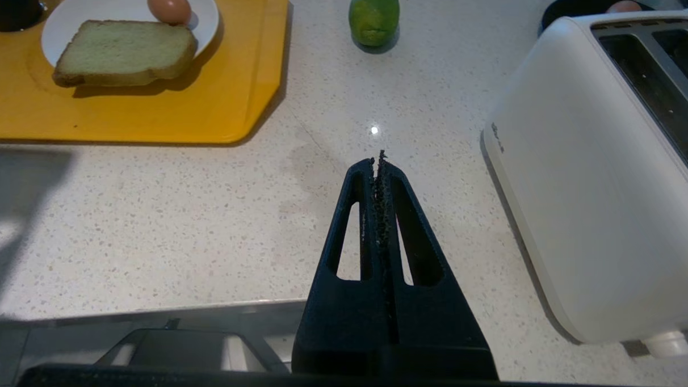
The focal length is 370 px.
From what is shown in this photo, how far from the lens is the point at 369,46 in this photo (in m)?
0.481

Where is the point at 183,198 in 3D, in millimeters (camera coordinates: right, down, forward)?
(-162, 5, 365)

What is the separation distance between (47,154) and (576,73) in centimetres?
49.8

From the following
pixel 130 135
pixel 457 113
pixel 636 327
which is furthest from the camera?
pixel 457 113

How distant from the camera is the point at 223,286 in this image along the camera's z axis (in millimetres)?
328

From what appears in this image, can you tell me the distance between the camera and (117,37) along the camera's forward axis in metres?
0.420

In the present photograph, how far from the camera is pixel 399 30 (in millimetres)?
500

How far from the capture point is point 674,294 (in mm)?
210

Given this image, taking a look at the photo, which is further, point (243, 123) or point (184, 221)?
point (243, 123)

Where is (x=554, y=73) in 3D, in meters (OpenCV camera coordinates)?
(0.163, -0.093, 0.282)

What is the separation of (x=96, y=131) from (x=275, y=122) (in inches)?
7.71

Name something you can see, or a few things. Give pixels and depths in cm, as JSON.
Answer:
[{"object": "toaster", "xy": [598, 172], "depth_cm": 25.0}]

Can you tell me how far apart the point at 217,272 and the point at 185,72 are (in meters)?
0.258

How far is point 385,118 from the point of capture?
0.427 m

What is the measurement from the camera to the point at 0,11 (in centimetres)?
43.2

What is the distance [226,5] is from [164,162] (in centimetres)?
26.2

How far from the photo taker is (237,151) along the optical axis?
0.395 m

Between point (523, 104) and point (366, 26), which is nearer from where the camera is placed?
point (523, 104)
